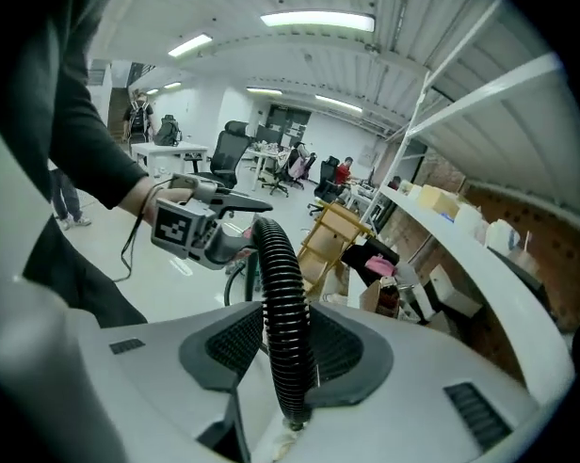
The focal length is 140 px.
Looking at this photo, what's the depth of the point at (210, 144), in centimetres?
373.9 centimetres

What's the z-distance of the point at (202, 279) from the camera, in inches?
39.5 inches

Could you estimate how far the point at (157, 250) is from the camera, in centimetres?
102.1 centimetres

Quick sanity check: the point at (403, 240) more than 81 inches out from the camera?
no

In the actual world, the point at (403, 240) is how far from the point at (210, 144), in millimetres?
5288 millimetres

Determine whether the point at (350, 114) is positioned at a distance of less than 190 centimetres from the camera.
no

